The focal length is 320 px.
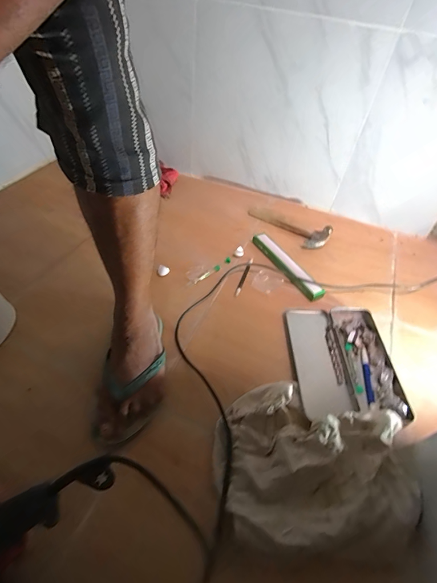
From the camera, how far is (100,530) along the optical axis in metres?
0.424

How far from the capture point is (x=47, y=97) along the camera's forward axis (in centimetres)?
33.2

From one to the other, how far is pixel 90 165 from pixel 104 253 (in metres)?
0.150

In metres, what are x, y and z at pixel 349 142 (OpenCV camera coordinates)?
(0.365, -0.414, 0.894)

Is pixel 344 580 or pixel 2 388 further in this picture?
pixel 2 388

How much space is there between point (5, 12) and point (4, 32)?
1.6cm

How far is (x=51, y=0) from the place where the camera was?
0.246 m

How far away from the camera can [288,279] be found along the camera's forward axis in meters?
0.813

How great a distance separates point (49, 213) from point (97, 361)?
621 mm

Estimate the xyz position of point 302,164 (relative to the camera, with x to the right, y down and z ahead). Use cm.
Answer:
(25.5, -38.8, 97.9)

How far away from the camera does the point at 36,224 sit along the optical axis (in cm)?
98.0

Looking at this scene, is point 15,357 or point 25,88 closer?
point 15,357

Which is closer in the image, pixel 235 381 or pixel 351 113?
pixel 235 381

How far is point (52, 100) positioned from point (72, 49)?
6.4 centimetres

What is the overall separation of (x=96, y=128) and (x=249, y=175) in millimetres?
793

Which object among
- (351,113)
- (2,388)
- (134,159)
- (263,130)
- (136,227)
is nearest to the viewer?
(134,159)

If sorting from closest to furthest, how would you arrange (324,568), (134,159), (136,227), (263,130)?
(134,159) → (136,227) → (324,568) → (263,130)

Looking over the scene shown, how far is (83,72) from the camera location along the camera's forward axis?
0.973ft

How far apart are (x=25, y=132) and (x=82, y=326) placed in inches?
30.24

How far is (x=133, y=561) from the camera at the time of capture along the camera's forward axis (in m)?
0.425

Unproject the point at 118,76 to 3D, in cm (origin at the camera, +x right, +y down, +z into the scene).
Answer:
(-9.9, -21.2, 31.6)

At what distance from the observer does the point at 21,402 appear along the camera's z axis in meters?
0.559

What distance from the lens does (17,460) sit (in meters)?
0.500
